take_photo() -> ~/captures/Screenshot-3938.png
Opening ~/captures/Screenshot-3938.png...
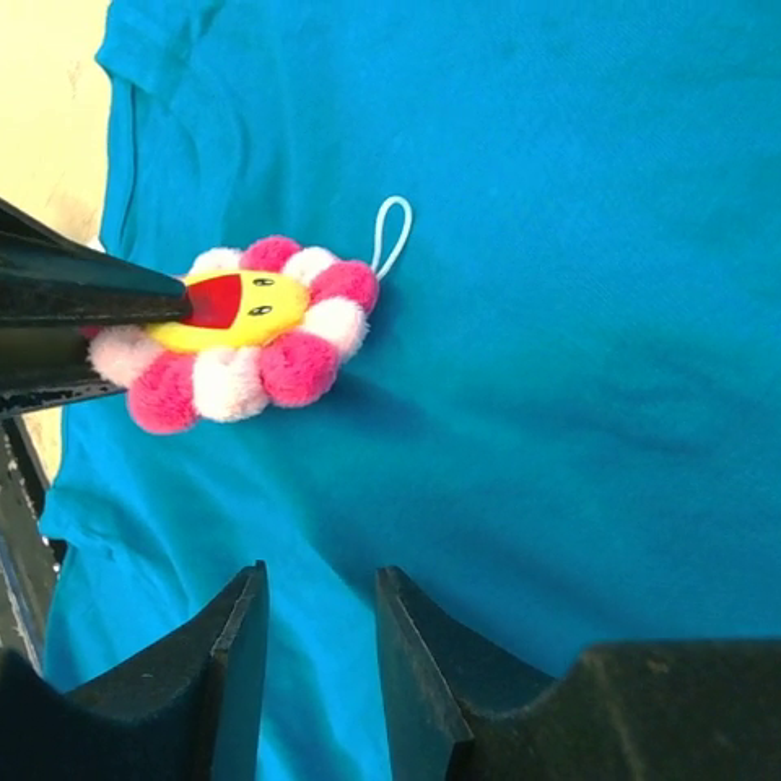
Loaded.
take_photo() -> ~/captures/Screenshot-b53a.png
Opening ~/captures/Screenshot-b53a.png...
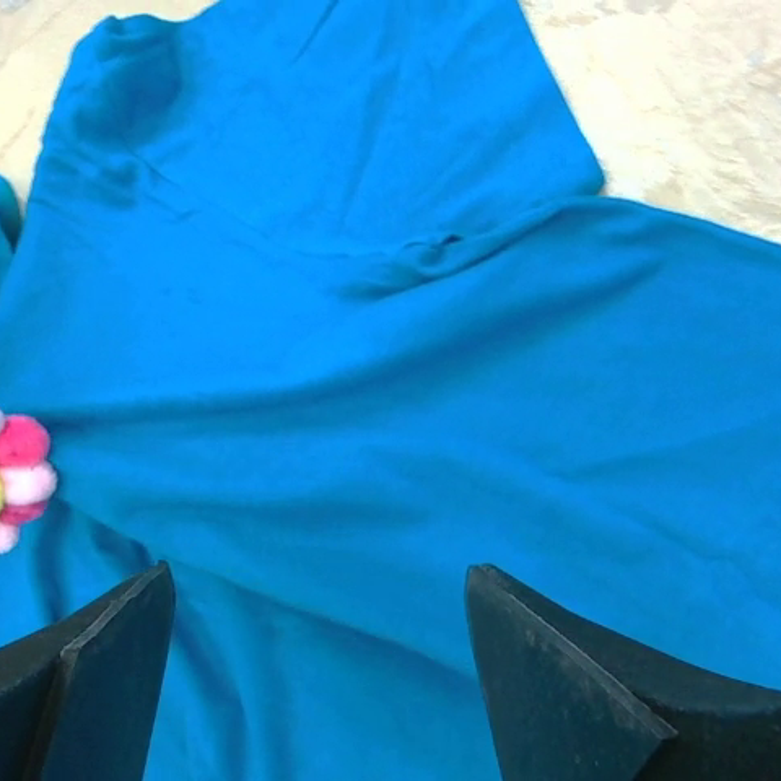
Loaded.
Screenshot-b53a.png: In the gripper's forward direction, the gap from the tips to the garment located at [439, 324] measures 5 inches.
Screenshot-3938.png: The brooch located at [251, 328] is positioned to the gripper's left.
